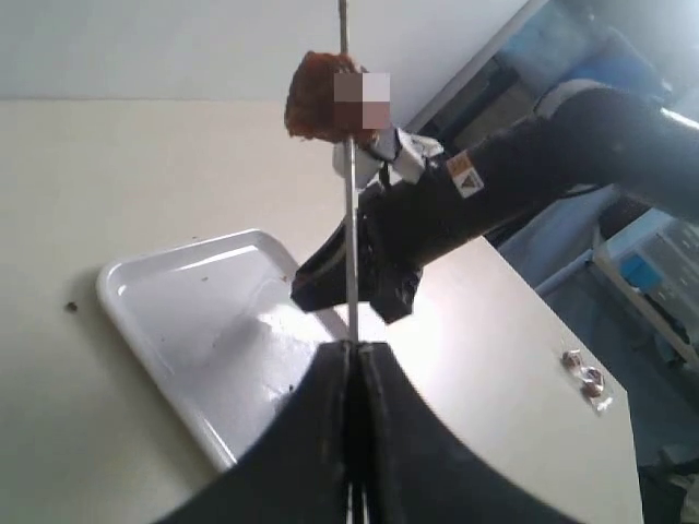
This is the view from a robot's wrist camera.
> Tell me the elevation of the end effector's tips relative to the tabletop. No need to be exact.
roughly 8 inches
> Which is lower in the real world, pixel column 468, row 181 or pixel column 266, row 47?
pixel column 266, row 47
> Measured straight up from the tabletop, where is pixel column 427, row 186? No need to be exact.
roughly 7 inches
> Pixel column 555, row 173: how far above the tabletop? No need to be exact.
roughly 9 inches
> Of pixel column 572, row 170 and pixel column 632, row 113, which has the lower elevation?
pixel column 572, row 170
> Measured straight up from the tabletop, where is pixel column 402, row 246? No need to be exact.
roughly 5 inches
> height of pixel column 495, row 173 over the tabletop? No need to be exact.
roughly 8 inches
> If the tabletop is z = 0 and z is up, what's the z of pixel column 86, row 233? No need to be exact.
roughly 0 inches
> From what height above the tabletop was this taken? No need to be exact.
roughly 10 inches
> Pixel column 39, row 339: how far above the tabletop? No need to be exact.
roughly 0 inches
